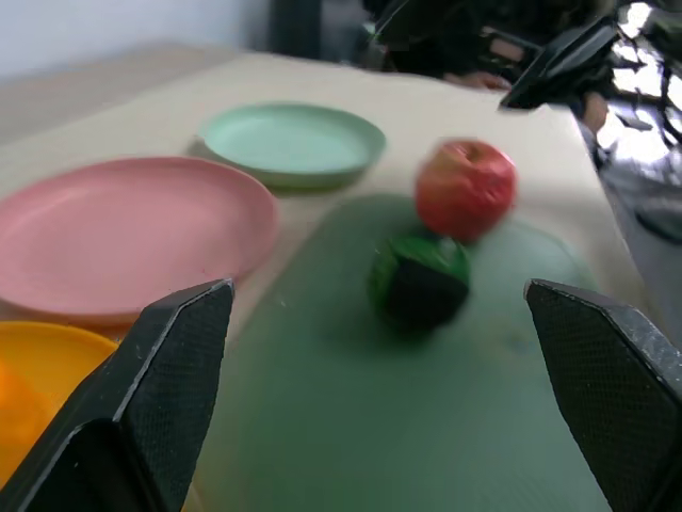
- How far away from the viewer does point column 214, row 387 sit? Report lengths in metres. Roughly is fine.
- about 0.09 m
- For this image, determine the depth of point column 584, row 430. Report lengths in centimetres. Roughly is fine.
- about 8 cm
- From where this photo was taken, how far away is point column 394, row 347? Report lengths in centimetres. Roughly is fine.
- about 24 cm
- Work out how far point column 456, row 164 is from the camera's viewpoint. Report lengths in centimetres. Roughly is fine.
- about 30 cm
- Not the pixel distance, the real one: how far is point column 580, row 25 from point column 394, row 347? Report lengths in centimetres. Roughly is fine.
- about 19 cm
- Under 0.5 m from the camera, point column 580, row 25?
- yes
